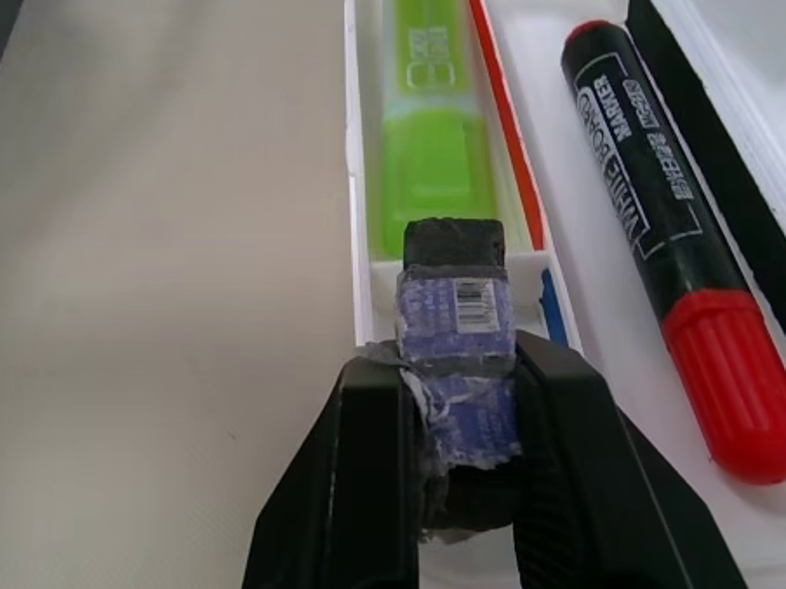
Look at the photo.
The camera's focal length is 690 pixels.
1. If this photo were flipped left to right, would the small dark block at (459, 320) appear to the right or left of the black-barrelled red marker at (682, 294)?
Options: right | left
right
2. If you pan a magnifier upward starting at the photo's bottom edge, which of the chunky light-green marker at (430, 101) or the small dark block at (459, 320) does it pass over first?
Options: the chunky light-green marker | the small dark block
the small dark block
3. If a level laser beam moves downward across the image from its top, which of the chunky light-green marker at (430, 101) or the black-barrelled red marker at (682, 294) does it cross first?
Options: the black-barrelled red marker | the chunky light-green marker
the chunky light-green marker
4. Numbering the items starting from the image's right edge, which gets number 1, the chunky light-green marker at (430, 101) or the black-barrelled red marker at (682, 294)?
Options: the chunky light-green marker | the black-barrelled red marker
the black-barrelled red marker
